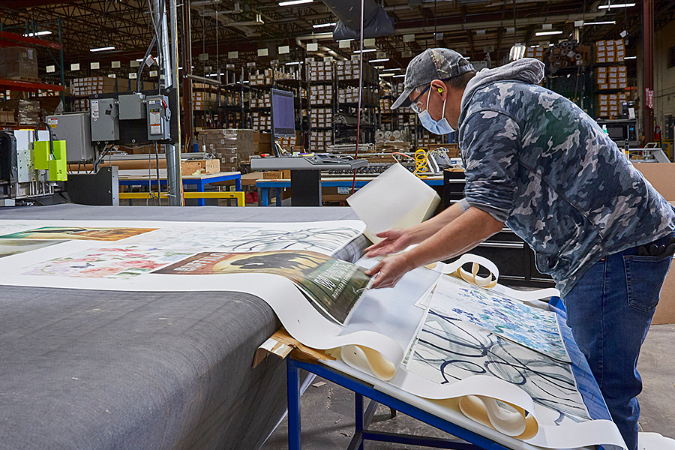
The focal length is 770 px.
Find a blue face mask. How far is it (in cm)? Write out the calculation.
Pixel: (435, 124)
Edges: (424, 109), (447, 133)
Size in pixels = sqrt((447 - 424)^2 + (133 - 109)^2) = 33 px
Real size ≈ 11.7 cm
Depth = focal length * real size / size in pixels = 770 * 11.7 / 33 = 273.0 cm
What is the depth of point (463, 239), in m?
2.258
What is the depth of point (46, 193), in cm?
369.2
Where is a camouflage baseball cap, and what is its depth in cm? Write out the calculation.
Pixel: (431, 70)
Edges: (391, 105), (460, 55)
Size in pixels = sqrt((460 - 391)^2 + (105 - 55)^2) = 85 px
Real size ≈ 28.4 cm
Depth = focal length * real size / size in pixels = 770 * 28.4 / 85 = 257.3 cm
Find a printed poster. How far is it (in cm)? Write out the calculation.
Pixel: (292, 265)
Edges: (154, 271), (364, 288)
Size in pixels = sqrt((364 - 154)^2 + (288 - 271)^2) = 211 px
Real size ≈ 59.6 cm
Depth = focal length * real size / size in pixels = 770 * 59.6 / 211 = 217.5 cm
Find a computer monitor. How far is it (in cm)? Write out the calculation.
Pixel: (283, 114)
Edges: (281, 91), (284, 136)
Size in pixels = sqrt((284 - 281)^2 + (136 - 91)^2) = 45 px
Real size ≈ 28.7 cm
Depth = focal length * real size / size in pixels = 770 * 28.7 / 45 = 491.1 cm
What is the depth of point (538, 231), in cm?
238.3
